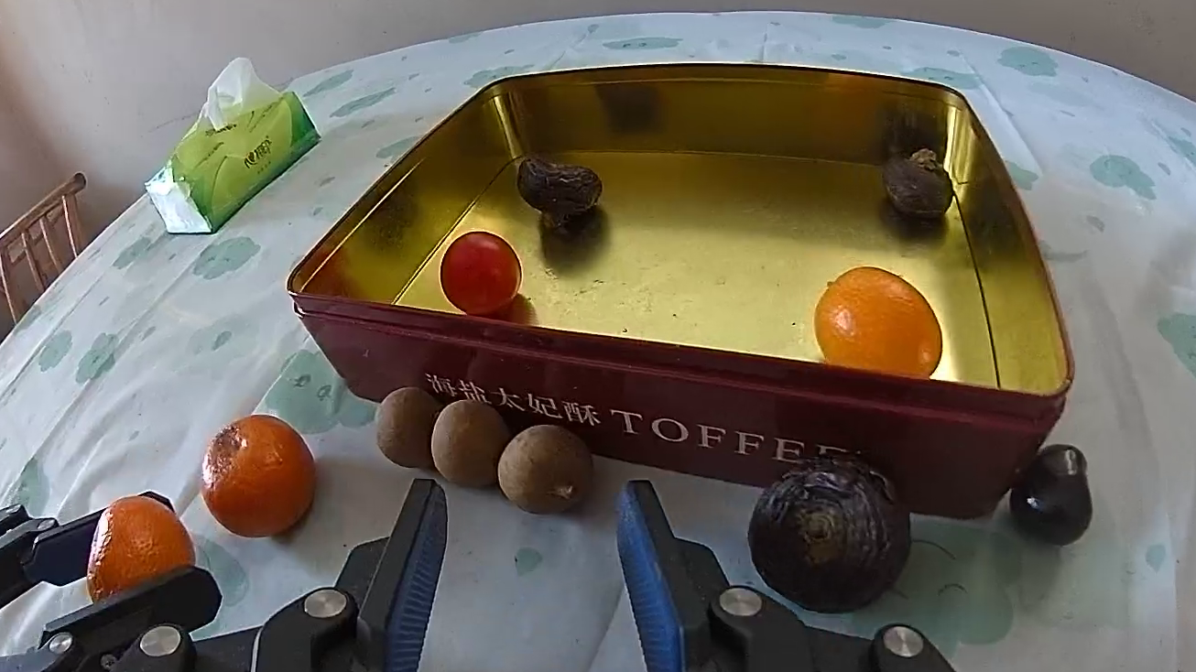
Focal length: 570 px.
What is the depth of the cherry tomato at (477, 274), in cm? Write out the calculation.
Physical size ≈ 3.1 cm
Endpoints: (440, 274), (521, 274)
Apparent size = 521 - 440 = 81 px
Distance = focal length * physical size / apparent size = 570 * 3.1 / 81 = 21.8 cm
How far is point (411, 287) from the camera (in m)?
0.25
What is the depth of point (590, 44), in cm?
43.9
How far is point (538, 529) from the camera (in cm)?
15.3
